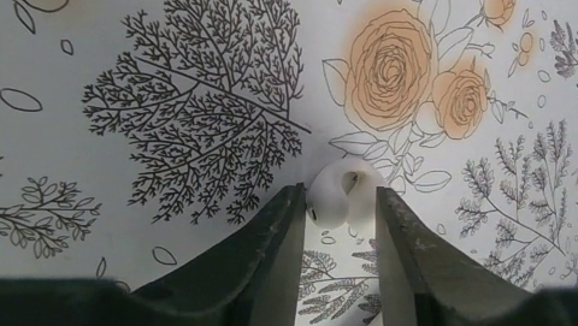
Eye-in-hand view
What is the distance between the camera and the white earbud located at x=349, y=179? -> 16.4 centimeters
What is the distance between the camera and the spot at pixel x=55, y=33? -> 10.8 centimeters
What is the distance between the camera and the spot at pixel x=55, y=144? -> 11.5 centimeters
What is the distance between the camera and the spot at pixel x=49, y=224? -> 11.9 centimeters
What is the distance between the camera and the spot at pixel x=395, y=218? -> 10.9 centimeters
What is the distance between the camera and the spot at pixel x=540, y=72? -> 20.9 centimeters
